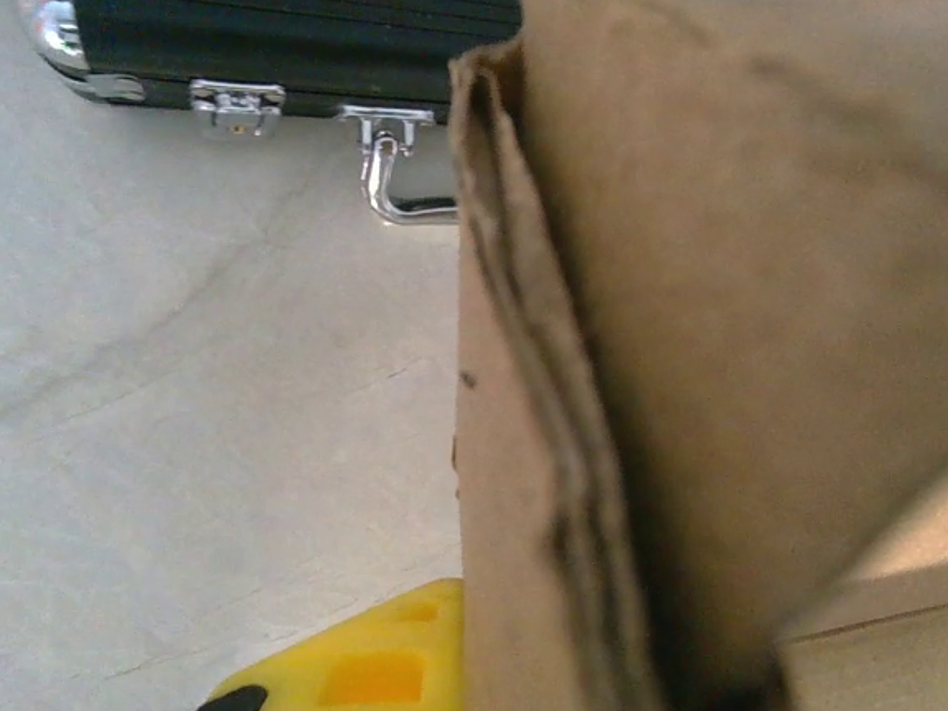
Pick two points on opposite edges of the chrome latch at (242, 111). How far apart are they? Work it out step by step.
Real size ≈ 2.5 cm
Edge pixels: (193, 108), (280, 114)
Size in the image = √((280 - 193)² + (114 - 108)²) = 87 px
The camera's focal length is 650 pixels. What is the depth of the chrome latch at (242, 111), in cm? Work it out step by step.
Depth = focal length · real size / size in the image = 650 · 2.5 / 87 = 18.7 cm
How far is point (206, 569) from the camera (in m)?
0.247
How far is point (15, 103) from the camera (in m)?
0.211
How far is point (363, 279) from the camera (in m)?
0.257
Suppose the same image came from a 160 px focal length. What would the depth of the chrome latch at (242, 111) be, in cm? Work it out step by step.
Depth = focal length · real size / size in the image = 160 · 2.5 / 87 = 4.6 cm
